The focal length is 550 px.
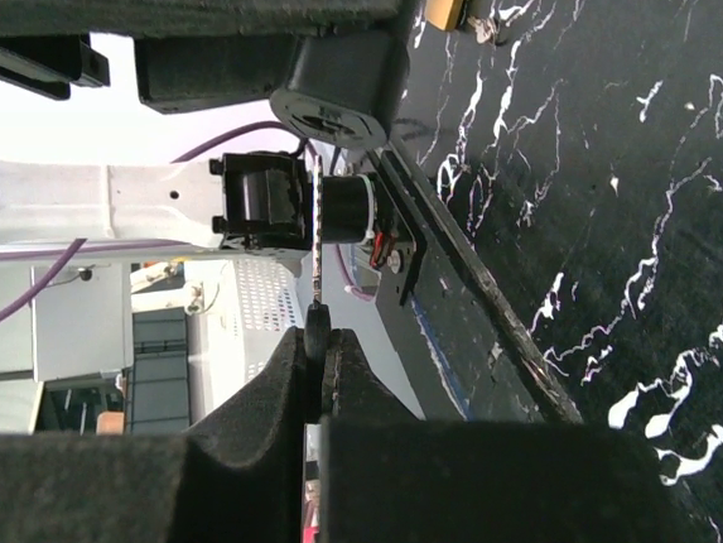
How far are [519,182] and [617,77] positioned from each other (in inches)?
3.14

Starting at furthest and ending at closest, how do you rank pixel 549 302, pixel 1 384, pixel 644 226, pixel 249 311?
pixel 1 384 → pixel 249 311 → pixel 549 302 → pixel 644 226

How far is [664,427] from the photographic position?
0.700 ft

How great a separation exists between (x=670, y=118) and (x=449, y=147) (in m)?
0.179

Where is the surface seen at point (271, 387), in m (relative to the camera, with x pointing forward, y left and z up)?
(0.097, 0.016, -0.021)

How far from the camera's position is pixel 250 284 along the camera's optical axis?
2.794 ft

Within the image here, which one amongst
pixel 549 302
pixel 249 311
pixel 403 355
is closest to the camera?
pixel 549 302

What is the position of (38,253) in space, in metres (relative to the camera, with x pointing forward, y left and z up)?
(0.746, 0.449, 0.025)

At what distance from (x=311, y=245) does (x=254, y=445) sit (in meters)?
0.406

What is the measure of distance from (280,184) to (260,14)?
1.143 feet

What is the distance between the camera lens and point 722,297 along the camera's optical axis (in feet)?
0.617

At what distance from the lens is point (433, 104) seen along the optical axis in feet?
1.297

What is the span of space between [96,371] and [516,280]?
0.982m

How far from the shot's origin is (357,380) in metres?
0.101

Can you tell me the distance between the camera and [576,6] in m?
0.251

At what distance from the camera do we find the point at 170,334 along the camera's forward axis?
9.269 feet

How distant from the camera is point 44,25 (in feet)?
0.308

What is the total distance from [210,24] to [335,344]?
71 mm

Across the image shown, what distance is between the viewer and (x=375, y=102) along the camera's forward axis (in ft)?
0.357

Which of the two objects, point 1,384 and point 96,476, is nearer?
point 96,476

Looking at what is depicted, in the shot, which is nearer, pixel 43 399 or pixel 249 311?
pixel 249 311

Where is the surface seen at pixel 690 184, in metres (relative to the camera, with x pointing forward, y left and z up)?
(0.198, -0.119, 0.031)

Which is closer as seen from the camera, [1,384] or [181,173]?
[181,173]
